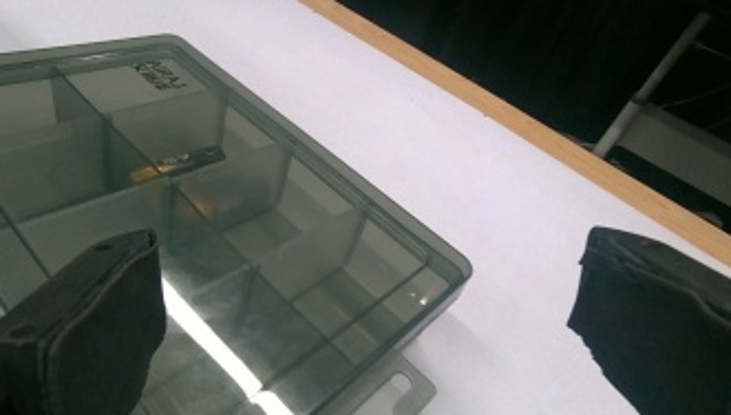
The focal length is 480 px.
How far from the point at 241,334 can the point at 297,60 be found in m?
0.287

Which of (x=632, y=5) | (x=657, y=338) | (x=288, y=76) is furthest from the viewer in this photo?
(x=632, y=5)

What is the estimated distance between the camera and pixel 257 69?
1.144ft

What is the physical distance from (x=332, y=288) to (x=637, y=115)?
1.592 m

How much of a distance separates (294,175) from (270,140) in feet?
0.070

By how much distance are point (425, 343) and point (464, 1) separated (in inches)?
56.79

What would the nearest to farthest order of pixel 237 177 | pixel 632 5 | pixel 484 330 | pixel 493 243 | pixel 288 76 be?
pixel 237 177 → pixel 484 330 → pixel 493 243 → pixel 288 76 → pixel 632 5

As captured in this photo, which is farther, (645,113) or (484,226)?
(645,113)

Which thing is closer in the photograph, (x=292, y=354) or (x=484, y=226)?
(x=292, y=354)

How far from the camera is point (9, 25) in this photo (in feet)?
0.969

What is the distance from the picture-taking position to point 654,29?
68.15 inches

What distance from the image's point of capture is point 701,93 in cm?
155.2

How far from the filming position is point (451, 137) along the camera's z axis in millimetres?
356

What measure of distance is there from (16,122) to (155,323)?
0.173 meters

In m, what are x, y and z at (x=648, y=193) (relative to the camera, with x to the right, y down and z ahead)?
(0.241, -0.012, 0.431)

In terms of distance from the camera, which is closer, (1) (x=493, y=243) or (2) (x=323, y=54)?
(1) (x=493, y=243)

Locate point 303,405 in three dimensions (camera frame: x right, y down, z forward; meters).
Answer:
(-0.016, 0.051, 0.123)

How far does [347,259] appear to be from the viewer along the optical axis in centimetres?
17.4

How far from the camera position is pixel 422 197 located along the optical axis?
291mm

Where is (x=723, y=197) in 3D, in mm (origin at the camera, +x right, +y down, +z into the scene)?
(1036, -28, 1474)

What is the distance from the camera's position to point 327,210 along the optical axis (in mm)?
218

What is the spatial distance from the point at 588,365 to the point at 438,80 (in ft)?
1.060

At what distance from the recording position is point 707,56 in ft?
4.905
